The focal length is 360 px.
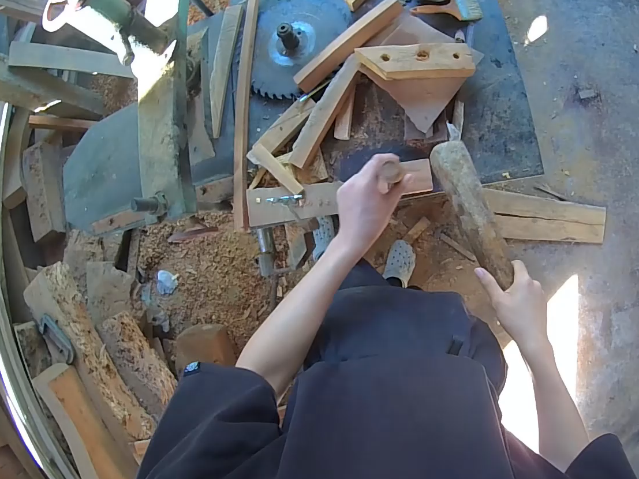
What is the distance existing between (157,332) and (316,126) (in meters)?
1.522

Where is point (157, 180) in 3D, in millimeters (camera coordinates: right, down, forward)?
(-303, -104, 601)

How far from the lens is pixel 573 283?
130.2 cm

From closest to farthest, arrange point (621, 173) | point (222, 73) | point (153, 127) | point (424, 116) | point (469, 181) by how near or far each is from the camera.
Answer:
point (469, 181) → point (153, 127) → point (424, 116) → point (222, 73) → point (621, 173)

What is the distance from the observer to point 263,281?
64.23 inches

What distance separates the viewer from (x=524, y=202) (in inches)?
52.03

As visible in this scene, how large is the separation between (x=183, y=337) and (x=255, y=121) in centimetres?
109.0

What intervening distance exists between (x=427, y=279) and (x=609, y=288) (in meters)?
0.932

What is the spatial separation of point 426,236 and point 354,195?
3.302 ft

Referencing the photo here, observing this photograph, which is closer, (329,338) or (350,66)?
(329,338)

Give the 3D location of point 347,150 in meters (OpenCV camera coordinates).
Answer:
(0.059, -0.196, 0.770)

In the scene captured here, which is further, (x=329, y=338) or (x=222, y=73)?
(x=222, y=73)

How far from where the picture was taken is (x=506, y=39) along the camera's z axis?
66.6 centimetres

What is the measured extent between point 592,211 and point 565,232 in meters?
0.186

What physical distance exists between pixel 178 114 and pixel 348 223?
39.1 cm

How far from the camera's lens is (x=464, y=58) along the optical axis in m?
0.601

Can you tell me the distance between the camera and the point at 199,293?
5.449 ft

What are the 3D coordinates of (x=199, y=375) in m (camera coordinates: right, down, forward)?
(-0.158, 0.165, 0.405)

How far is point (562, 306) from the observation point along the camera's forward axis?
1313mm

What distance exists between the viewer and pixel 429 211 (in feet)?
4.698

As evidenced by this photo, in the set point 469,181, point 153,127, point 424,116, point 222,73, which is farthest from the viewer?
point 222,73

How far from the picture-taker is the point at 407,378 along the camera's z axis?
0.374 m
